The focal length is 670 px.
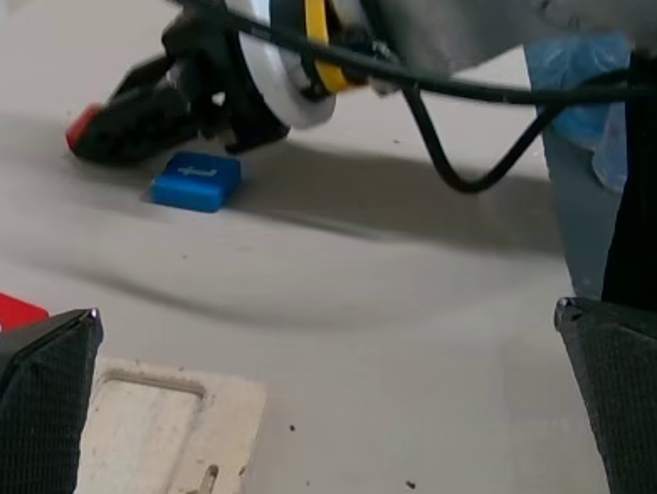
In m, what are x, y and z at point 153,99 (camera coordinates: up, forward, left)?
(0.059, 0.264, 0.070)

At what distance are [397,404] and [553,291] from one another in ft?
0.269

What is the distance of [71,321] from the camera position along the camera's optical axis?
0.090 m

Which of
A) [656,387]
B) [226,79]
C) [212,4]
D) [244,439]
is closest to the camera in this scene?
[656,387]

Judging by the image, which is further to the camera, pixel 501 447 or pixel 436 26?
pixel 436 26

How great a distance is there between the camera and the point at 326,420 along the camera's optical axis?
188mm

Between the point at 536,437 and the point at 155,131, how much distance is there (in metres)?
0.188

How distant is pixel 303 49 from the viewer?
22.2 centimetres

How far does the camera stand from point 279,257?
0.821 feet

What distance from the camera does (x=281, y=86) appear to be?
249mm

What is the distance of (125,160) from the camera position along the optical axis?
0.293 metres

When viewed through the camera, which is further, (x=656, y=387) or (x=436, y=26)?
(x=436, y=26)

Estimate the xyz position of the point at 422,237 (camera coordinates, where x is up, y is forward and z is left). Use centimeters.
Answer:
(0.4, 26.5, -3.6)

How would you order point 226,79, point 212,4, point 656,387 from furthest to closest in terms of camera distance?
point 226,79
point 212,4
point 656,387

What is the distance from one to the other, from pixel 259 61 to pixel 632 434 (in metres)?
0.196

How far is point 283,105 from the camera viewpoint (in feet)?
0.834

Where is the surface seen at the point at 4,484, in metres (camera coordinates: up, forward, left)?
(-0.025, 0.064, 0.033)

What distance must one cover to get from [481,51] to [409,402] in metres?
0.130

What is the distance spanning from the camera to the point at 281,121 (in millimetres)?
269

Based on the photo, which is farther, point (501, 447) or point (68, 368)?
point (501, 447)

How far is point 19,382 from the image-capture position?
0.229 feet

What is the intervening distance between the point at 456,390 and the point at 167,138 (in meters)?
0.161
